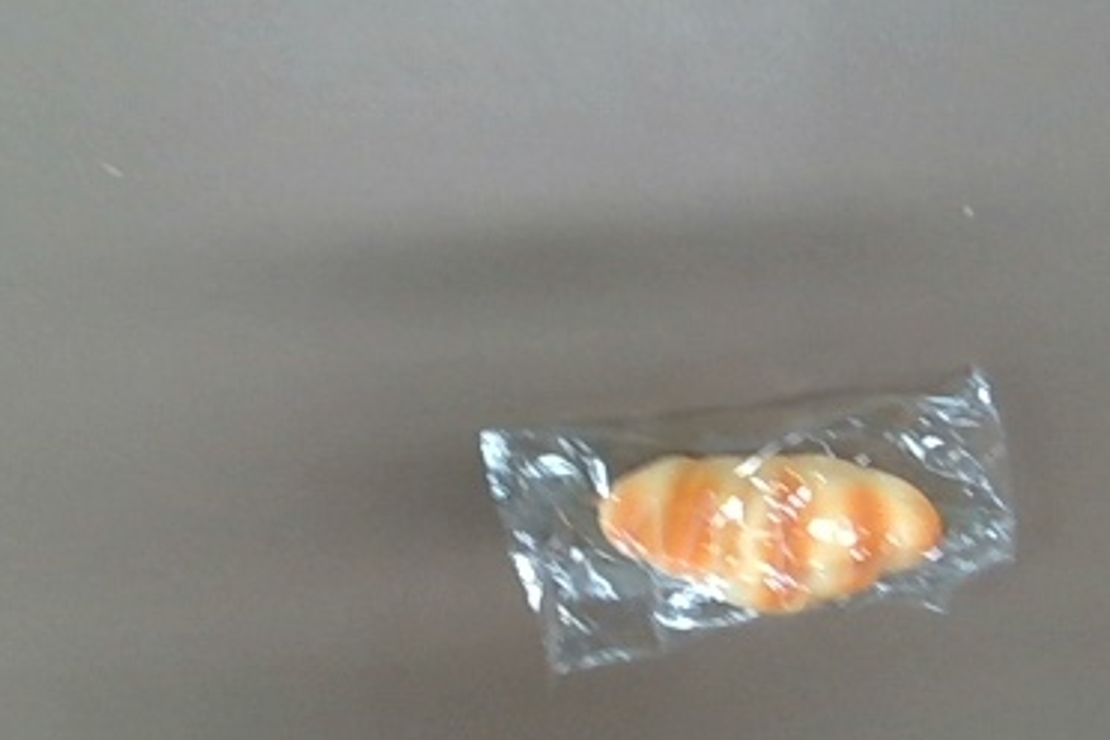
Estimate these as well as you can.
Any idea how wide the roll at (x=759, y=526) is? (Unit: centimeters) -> Roughly 6.2cm.
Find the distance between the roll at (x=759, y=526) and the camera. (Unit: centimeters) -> Roughly 43.9cm.
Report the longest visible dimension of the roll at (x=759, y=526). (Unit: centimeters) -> Roughly 13.0cm.
